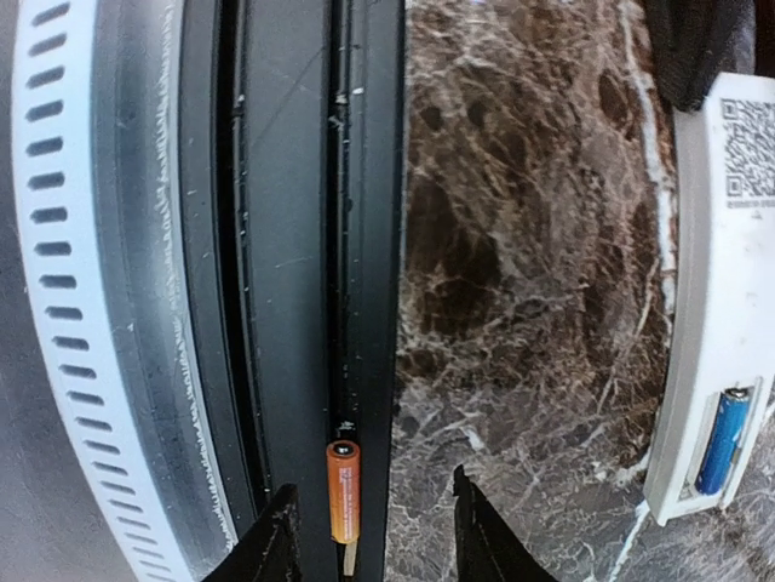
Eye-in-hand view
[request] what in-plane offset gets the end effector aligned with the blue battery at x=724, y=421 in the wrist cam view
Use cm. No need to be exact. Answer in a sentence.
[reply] To point right at the blue battery at x=724, y=421, I need to shift 11 cm to the right and 1 cm up.
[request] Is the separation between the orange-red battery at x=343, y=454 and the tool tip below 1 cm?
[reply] No
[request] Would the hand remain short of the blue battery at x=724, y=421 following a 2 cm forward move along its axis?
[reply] No
